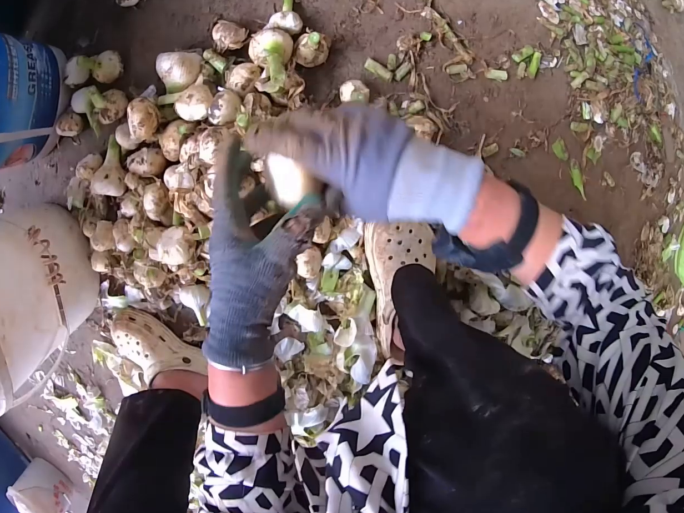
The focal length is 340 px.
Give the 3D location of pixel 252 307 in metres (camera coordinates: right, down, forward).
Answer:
(-0.066, 0.038, 0.247)

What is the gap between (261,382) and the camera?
268mm

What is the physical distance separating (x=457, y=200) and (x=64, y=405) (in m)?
0.973

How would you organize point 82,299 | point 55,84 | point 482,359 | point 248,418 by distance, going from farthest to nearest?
point 82,299 > point 55,84 > point 248,418 > point 482,359

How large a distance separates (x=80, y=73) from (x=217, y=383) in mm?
537

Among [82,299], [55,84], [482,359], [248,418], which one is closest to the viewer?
[482,359]

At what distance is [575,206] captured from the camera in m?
0.544

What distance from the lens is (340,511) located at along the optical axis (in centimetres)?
16.6

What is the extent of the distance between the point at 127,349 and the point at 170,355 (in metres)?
0.097

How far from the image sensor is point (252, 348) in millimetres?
257

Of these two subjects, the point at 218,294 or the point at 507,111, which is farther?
the point at 507,111

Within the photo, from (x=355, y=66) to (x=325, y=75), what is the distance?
4.8cm

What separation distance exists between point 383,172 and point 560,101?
1.619 feet

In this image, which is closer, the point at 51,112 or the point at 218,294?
the point at 218,294

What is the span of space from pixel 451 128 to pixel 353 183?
333 millimetres

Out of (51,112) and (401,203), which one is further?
(51,112)

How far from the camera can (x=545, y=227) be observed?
0.807 feet

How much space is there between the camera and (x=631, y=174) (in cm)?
53.4

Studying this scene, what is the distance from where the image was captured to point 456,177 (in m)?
0.243

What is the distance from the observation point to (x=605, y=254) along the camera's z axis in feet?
0.738

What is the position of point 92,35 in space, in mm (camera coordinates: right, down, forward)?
(-445, -393, 393)

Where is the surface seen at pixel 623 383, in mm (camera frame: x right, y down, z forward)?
(188, 86, 158)

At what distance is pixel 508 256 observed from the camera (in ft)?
0.836
